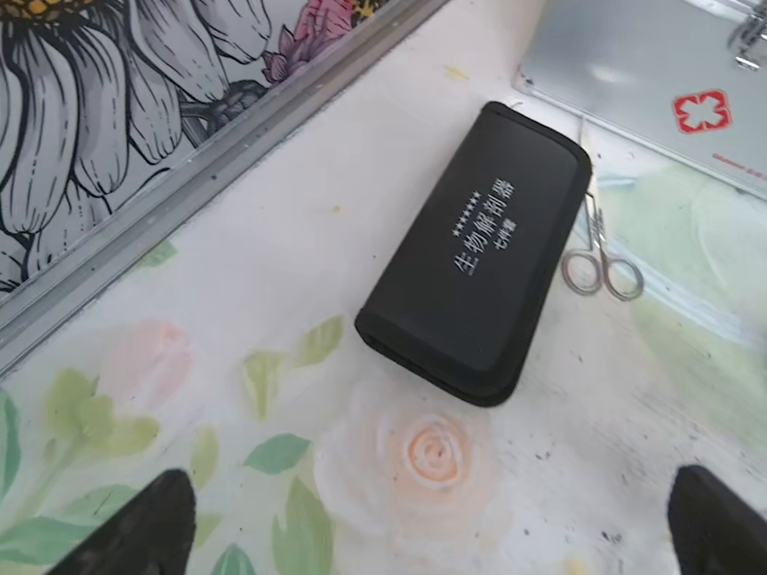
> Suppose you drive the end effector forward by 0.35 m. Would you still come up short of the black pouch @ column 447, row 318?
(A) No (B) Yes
A
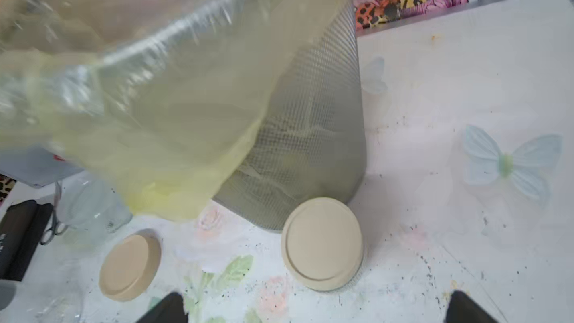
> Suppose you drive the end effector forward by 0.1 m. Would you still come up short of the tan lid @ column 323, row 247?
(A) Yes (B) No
A
